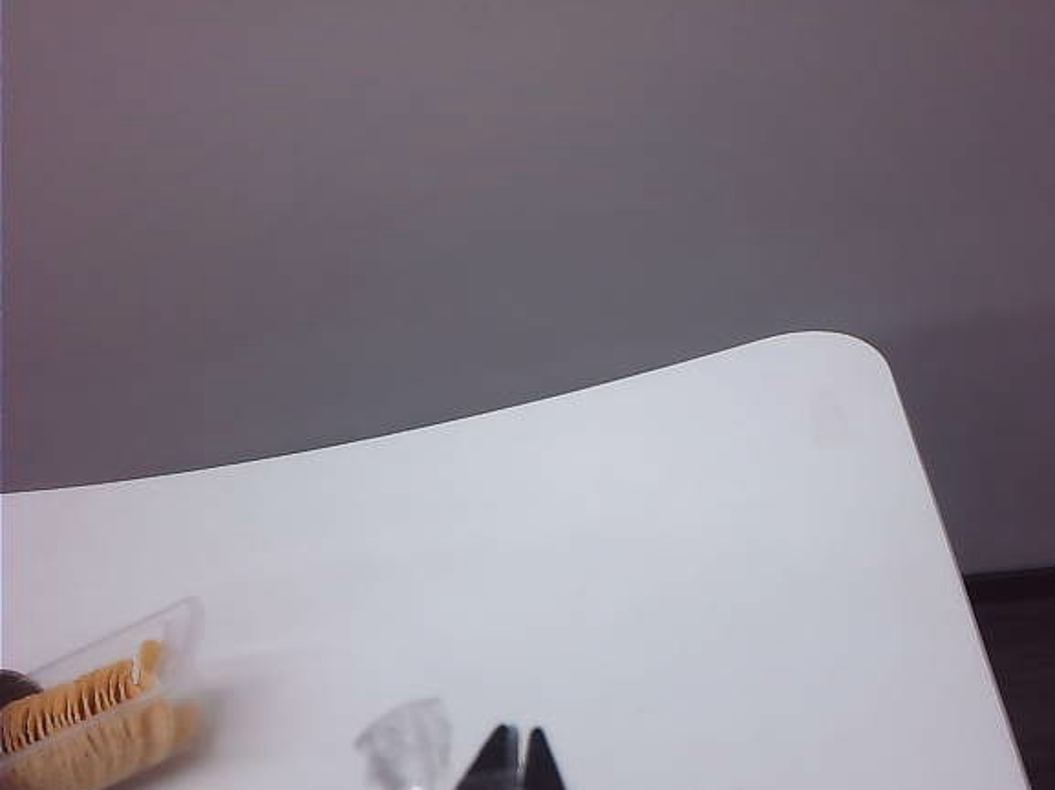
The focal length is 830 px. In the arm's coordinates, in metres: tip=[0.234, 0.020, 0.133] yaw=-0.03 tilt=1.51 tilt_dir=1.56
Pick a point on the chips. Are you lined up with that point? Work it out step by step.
Chips: pixel (74, 732)
Spot straight below the gripper: below the picture
Gap right in the picture ≈ -0.255 m
Gap up in the picture ≈ 0.140 m
Picture right, in the arm's axes = (cos(yaw), sin(yaw)) = (cos(-0.03), sin(-0.03)) = (1.000, -0.030)
Picture up, in the arm's axes = (-sin(yaw), cos(yaw)) = (0.030, 1.000)
Move = gap right × picture right + gap up × picture up = -0.255 × (1.000, -0.030) + 0.140 × (0.030, 1.000) = (-0.251, 0.148) m
New position = tip + move = (0.234, 0.020) + (-0.251, 0.148) = (-0.017, 0.168) m
Distance to move = √((-0.251)² + 0.148²) = 0.291 m
Lined up (within 0.02 m)? 0.291 ≥ 0.02, so no
